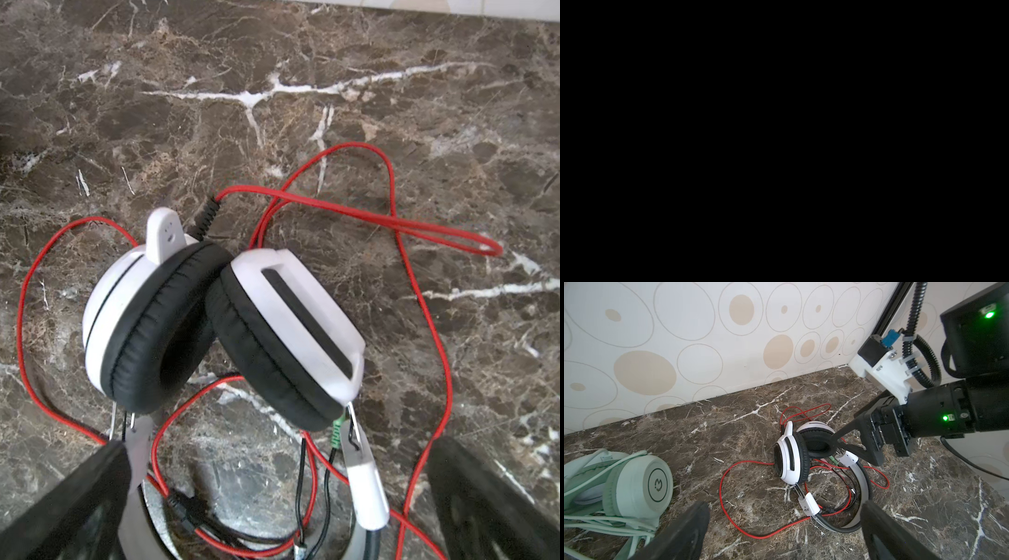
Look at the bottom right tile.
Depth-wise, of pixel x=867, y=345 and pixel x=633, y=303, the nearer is pixel x=867, y=345.
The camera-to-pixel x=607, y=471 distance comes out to 22.7 centimeters.
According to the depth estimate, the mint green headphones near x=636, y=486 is 22.2 centimeters from the camera.
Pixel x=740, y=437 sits 39.8 centimeters from the camera.
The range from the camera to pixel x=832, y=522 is 31.9 centimeters.
